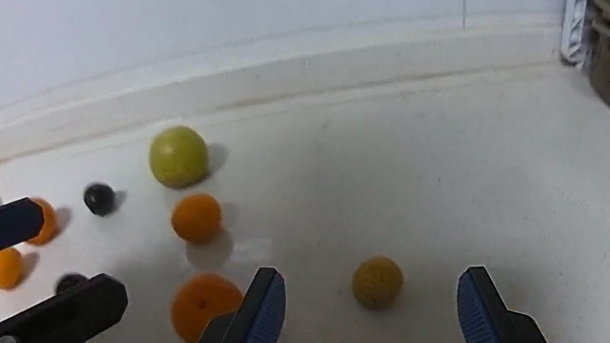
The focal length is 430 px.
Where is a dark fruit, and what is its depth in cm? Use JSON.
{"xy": [99, 197], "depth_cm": 28.1}
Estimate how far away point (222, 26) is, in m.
0.377
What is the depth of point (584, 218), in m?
0.258
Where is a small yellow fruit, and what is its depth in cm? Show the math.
Pixel: (378, 280)
Edge pixels: (362, 305), (391, 259)
Span in the image = sqrt((391 - 362)**2 + (305 - 259)**2) = 54 px
True span ~ 2.9 cm
Distance from the camera = focal length * true span / span in the image = 430 * 2.9 / 54 = 23.1 cm
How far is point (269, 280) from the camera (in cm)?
11.1
